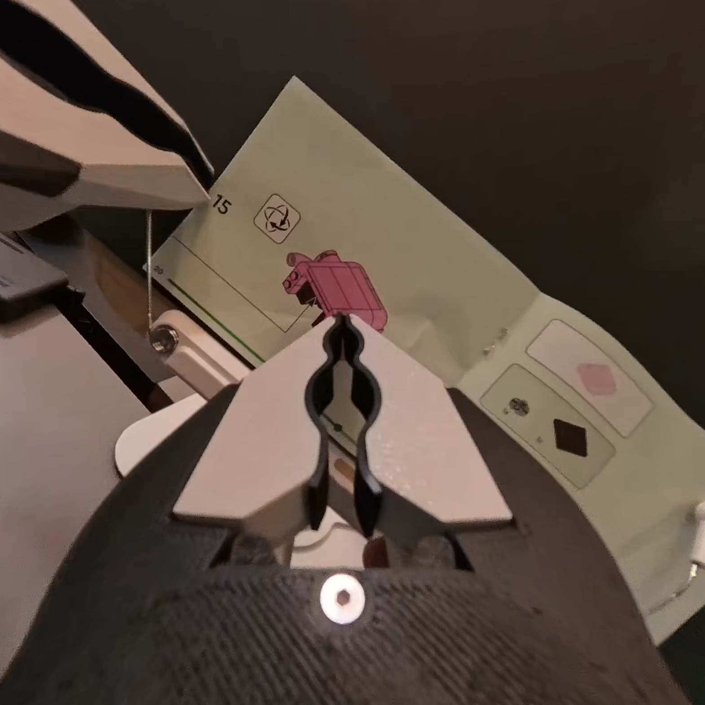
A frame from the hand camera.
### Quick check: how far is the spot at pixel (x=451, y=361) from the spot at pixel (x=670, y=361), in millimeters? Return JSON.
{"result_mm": 86}

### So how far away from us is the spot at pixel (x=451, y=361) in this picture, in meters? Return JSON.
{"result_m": 0.144}

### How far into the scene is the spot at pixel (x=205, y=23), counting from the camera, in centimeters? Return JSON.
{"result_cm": 14.1}

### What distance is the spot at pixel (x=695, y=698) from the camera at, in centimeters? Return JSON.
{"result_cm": 16.1}

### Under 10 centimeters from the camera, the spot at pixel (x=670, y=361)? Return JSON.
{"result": false}

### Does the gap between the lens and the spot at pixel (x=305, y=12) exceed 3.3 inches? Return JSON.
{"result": true}

